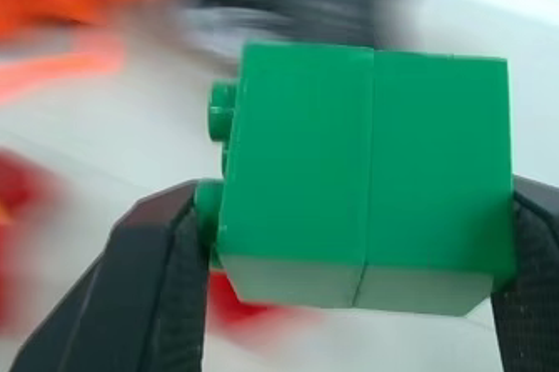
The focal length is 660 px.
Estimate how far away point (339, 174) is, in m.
0.091
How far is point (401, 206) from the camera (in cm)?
9.0
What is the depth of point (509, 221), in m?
0.088
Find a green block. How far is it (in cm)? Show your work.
Pixel: (361, 177)
Edge pixels: (222, 169), (513, 188)
Span in the image = sqrt((513 - 222)**2 + (188 - 169)**2) = 292 px
Real span ~ 4.0 cm
Depth = focal length * real span / span in the image = 660 * 4.0 / 292 = 9.0 cm
